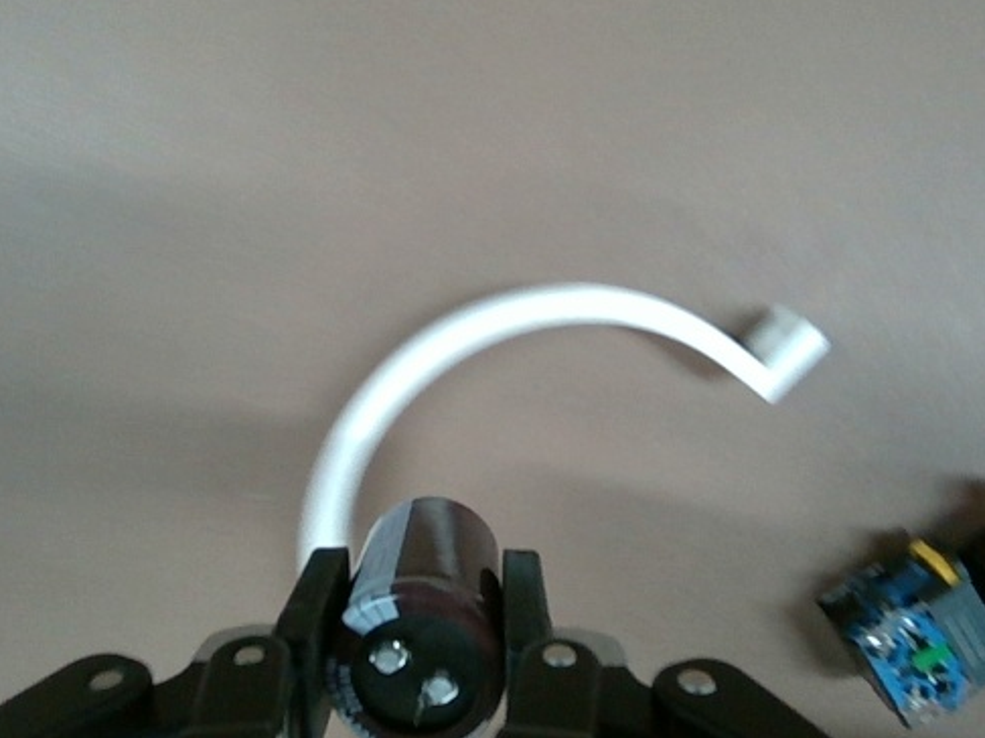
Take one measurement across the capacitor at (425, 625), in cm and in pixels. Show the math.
Actual size ≈ 2.6 cm
Opposite edges: (341, 625), (499, 625)
Size in the image = 499 - 341 = 158 px
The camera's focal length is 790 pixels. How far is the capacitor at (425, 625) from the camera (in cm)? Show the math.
Depth = focal length · actual size / size in the image = 790 · 2.6 / 158 = 13.0 cm
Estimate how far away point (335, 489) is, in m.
0.23
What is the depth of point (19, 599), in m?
0.25
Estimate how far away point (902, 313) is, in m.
0.25
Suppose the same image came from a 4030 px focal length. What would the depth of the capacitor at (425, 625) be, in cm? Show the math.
Depth = focal length · actual size / size in the image = 4030 · 2.6 / 158 = 66.3 cm
